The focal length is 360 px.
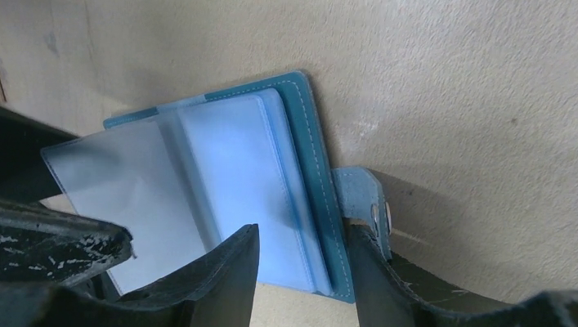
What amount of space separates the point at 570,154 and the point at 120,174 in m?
0.183

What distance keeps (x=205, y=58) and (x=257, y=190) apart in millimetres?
65

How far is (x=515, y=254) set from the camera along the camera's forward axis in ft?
0.372

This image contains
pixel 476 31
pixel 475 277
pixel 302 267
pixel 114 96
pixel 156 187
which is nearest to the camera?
pixel 476 31

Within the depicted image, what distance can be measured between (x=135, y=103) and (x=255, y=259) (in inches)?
5.24

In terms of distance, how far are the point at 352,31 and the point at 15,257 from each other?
0.417 ft

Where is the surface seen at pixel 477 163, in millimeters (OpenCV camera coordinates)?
(61, 0, 111)

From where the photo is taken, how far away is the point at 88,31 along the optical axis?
216 mm

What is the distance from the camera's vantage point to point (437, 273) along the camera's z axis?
133 mm

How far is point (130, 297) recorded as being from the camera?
0.071 m

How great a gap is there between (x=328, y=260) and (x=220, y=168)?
66 millimetres

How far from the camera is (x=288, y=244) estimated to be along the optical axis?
162 millimetres

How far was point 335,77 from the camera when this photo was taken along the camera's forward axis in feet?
0.429

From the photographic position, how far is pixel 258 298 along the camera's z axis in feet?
0.693

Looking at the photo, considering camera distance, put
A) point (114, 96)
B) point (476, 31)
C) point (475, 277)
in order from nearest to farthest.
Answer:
point (476, 31) → point (475, 277) → point (114, 96)

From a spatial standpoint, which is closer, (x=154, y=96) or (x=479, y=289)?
(x=479, y=289)

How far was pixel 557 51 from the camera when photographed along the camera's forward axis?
90 millimetres

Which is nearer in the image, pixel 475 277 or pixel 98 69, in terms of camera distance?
pixel 475 277

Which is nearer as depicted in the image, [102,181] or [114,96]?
[102,181]

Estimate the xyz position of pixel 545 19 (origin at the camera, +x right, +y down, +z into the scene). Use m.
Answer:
(0.067, -0.038, 0.089)

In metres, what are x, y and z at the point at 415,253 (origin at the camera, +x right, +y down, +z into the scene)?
(0.050, 0.035, 0.136)

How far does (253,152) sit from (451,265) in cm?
9.1

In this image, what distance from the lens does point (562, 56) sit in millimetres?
89
